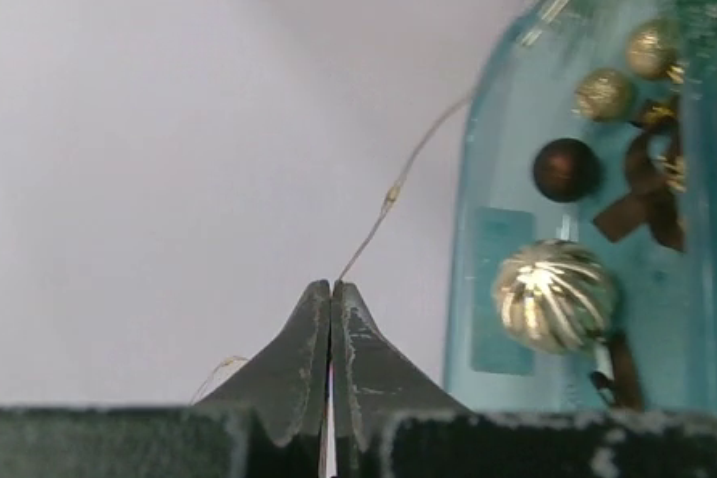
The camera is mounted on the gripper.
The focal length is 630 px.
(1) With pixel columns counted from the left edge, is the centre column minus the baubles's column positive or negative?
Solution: Negative.
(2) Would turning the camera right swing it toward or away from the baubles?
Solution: Toward.
